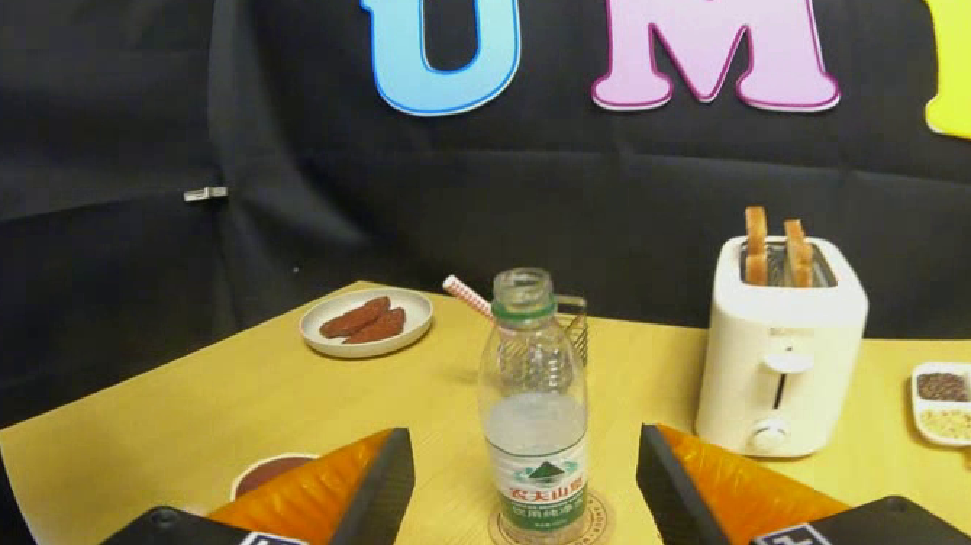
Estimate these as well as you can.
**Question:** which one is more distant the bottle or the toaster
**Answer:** The toaster

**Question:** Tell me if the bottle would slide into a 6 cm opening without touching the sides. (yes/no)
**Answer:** Yes

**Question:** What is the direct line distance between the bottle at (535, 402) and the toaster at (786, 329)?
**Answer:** 18 cm

